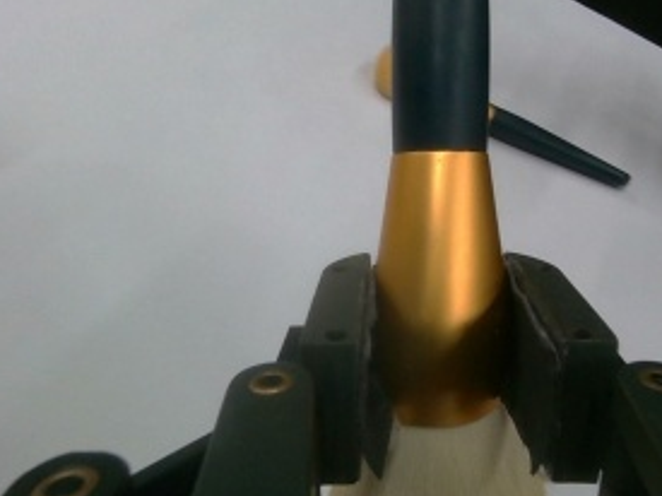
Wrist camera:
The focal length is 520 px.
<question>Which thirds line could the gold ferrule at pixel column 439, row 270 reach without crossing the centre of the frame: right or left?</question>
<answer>right</answer>
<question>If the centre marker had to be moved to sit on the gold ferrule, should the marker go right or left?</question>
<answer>right</answer>
